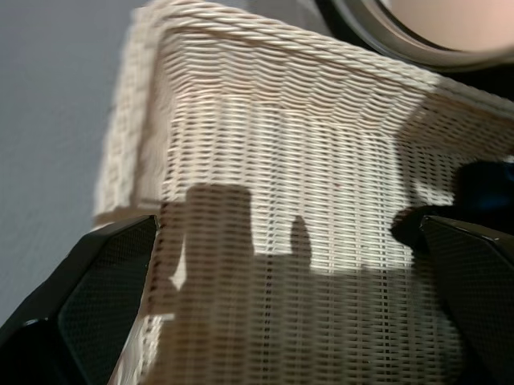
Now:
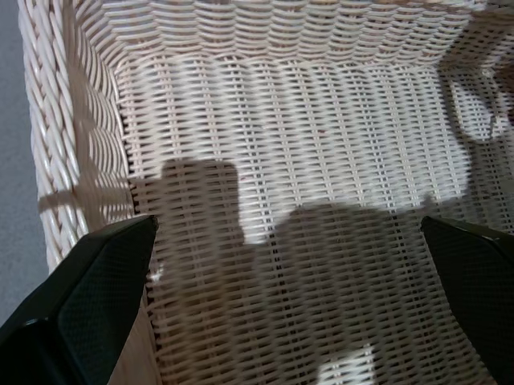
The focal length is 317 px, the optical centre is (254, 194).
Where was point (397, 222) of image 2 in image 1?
[385, 282]
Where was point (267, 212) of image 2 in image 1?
[270, 242]
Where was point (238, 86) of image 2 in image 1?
[275, 130]
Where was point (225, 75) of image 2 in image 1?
[266, 119]
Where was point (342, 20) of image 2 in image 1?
[375, 97]
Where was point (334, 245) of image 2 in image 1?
[323, 287]
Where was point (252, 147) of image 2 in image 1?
[272, 183]
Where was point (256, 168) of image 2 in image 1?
[271, 202]
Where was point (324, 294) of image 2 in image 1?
[302, 328]
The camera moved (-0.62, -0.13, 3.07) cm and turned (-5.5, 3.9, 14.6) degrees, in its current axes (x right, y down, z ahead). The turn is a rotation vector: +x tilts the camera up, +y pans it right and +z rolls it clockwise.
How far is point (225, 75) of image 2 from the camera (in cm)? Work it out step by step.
In image 1: (266, 119)
Lens distortion: small
Corrected for the turn = (266, 119) rotated by (5.5, -3.9, -14.6) degrees = (221, 88)
Shift in y = 88 − 75 = 13 px
Pixels from centre = 88 − 194 = -106 px
Depth = (focal length × move down − pixels from centre × move ahead) / shift = (317 × (-0.13) − (-106) × 3.07) / 13 = (-41.21 − (-325.42)) / 13 = 284.21 / 13 = 21.9 cm
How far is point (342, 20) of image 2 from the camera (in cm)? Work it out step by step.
In image 1: (375, 97)
Lens distortion: small
Corrected for the turn = (375, 97) rotated by (5.5, -3.9, -14.6) degrees = (323, 40)
Shift in y = 40 − 20 = 20 px
Pixels from centre = 40 − 194 = -154 px
Depth = (focal length × move down − pixels from centre × move ahead) / shift = (317 × (-0.13) − (-154) × 3.07) / 20 = (-41.21 − (-472.78)) / 20 = 431.57 / 20 = 21.6 cm
